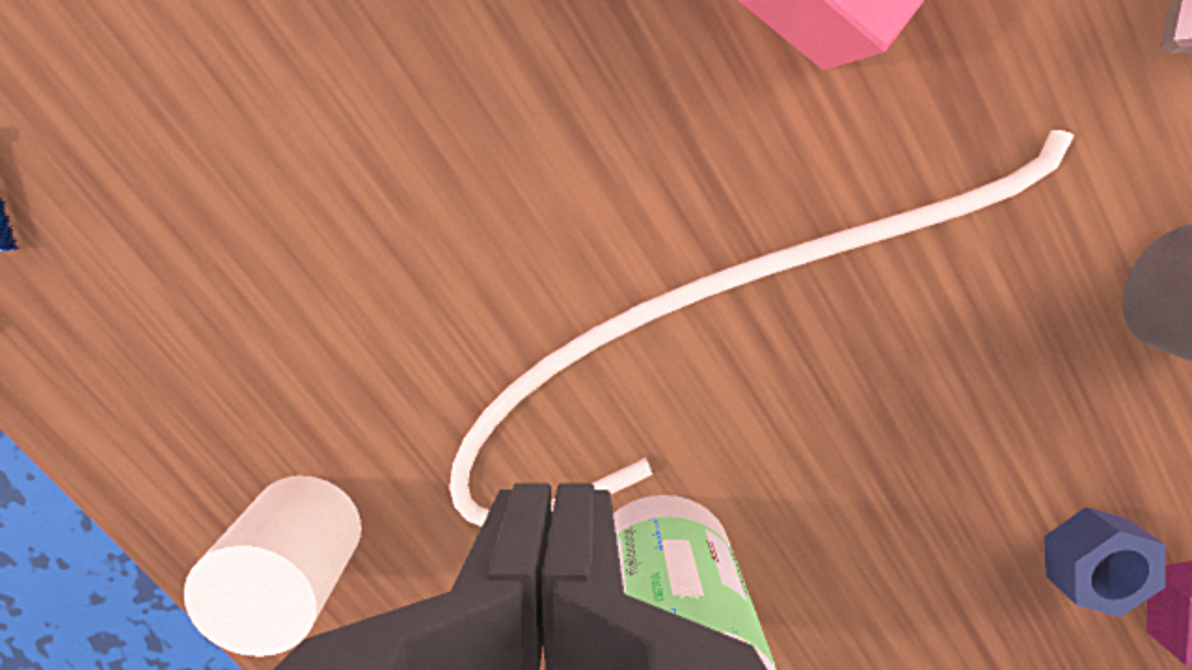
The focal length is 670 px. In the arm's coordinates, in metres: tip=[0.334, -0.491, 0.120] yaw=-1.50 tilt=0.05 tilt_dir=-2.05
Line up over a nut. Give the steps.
Nut: pixel (1116, 572)
Going straight down, the gripper lands at: (567, 349)
Gap right in the picture ≈ 0.206 m
Gap up in the picture ≈ -0.090 m
Picture right, in the arm's axes = (cos(yaw), sin(yaw)) = (cos(-1.50), sin(-1.50)) = (0.071, -0.997)
Picture up, in the arm's axes = (-sin(yaw), cos(yaw)) = (0.997, 0.071)
Move = gap right × picture right + gap up × picture up = 0.206 × (0.071, -0.997) + (-0.090) × (0.997, 0.071) = (-0.075, -0.212) m
New position = tip + move = (0.334, -0.491) + (-0.075, -0.212) = (0.259, -0.703) m
Distance to move = √((-0.075)² + (-0.212)²) = 0.225 m
Lined up before the move (within 0.02 m)? 0.225 ≥ 0.02, so no
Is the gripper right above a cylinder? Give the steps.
Cylinder: pixel (274, 566)
Going straight down, the gripper lands at: (567, 349)
Gap right in the picture ≈ -0.089 m
Gap up in the picture ≈ -0.056 m
Picture right, in the arm's axes = (cos(yaw), sin(yaw)) = (cos(-1.50), sin(-1.50)) = (0.071, -0.997)
Picture up, in the arm's axes = (-sin(yaw), cos(yaw)) = (0.997, 0.071)
Move = gap right × picture right + gap up × picture up = -0.089 × (0.071, -0.997) + (-0.056) × (0.997, 0.071) = (-0.062, 0.085) m
New position = tip + move = (0.334, -0.491) + (-0.062, 0.085) = (0.272, -0.406) m
Distance to move = √((-0.062)² + 0.085²) = 0.105 m
Lined up (within 0.02 m)? 0.105 ≥ 0.02, so no
